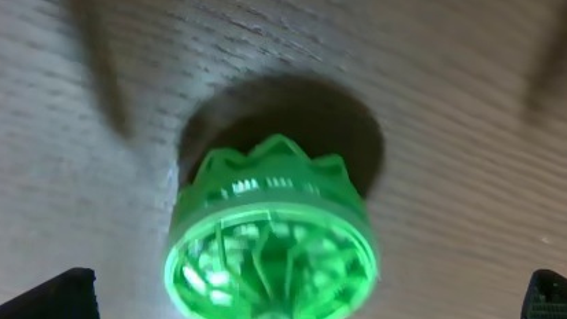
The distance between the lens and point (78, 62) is 9.6 cm.
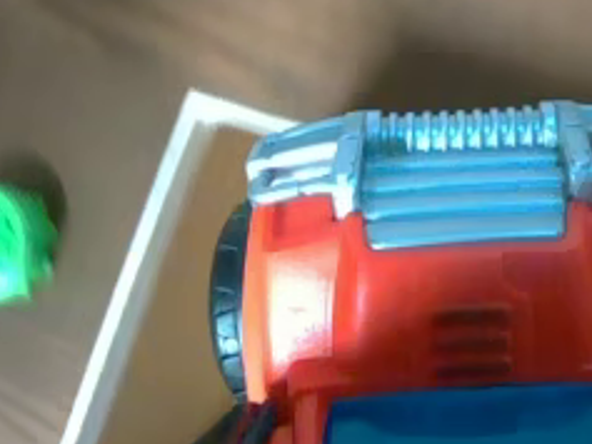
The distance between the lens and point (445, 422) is 8.0 cm.
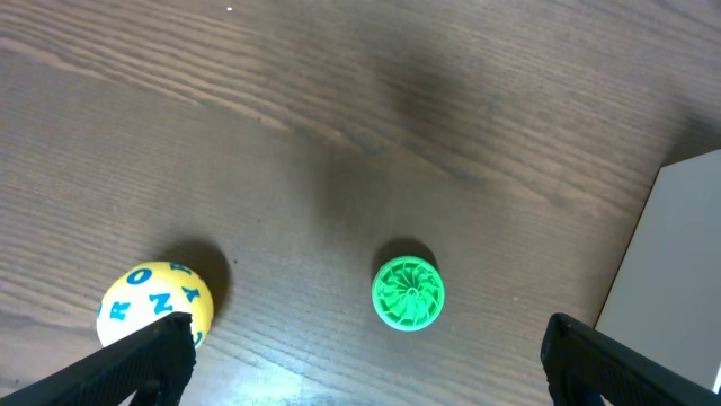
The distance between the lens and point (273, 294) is 27.8 cm.
